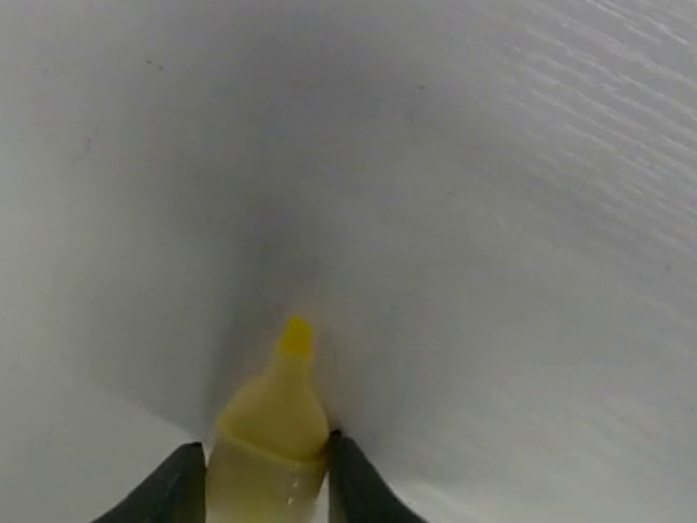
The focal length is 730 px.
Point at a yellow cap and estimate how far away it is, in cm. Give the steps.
Pixel: (276, 416)
Opposite edges: (260, 375), (328, 425)
Size in the image = sqrt((328 - 260)^2 + (425 - 375)^2) = 84 px
Physical size ≈ 1.7 cm
Distance from the camera = focal length * physical size / size in the image = 730 * 1.7 / 84 = 14.8 cm
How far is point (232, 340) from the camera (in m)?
0.146
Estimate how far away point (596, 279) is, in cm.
12.5
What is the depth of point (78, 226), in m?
0.142
